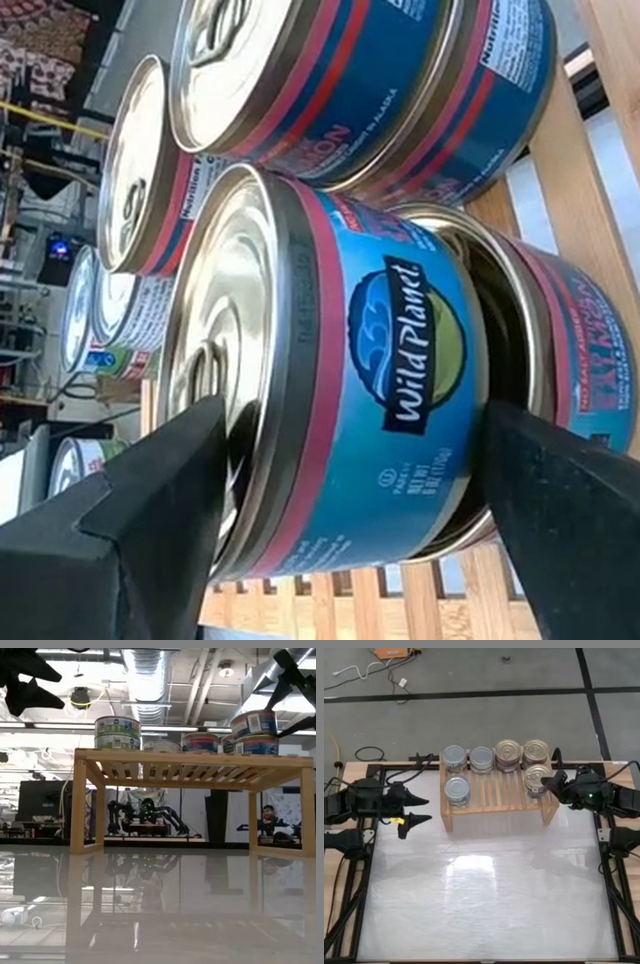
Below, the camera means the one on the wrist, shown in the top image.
(1) Is the red-labelled tin @ (578, 347) left or right of the robot hand?
Solution: right
(2) Fingertips to the blue-labelled top tin @ (329, 372): how far? Report lengths in meters.
Solution: 0.022m
(3) How far should I advance the hand so its fingertips are level with the red-labelled tin @ (578, 347)? Report lengths in meters.
Solution: 0.019m
